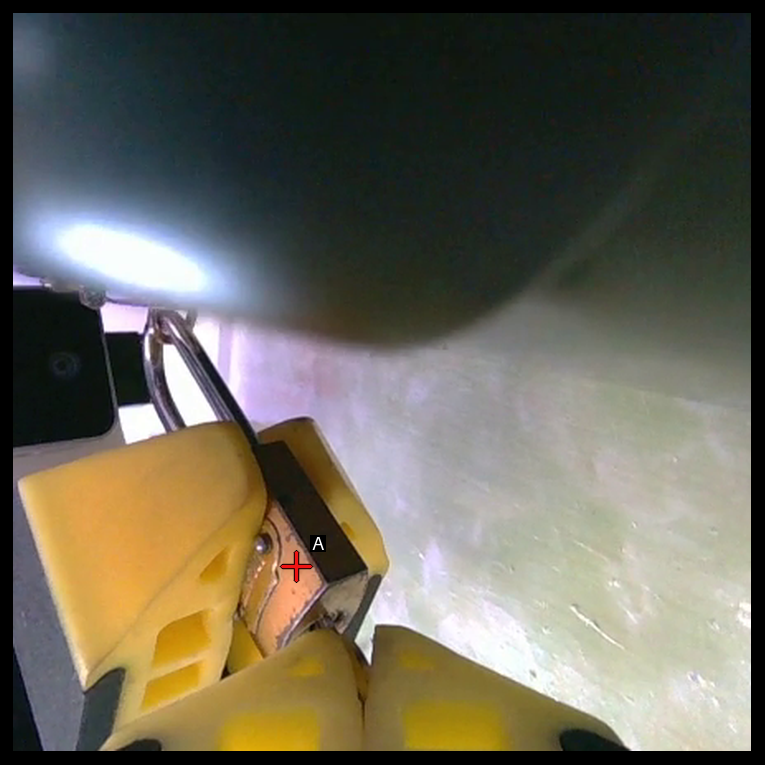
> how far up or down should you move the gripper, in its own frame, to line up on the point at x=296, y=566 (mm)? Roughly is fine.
up 14 millimeters
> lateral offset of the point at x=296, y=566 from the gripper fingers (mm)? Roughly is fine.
left 9 millimeters
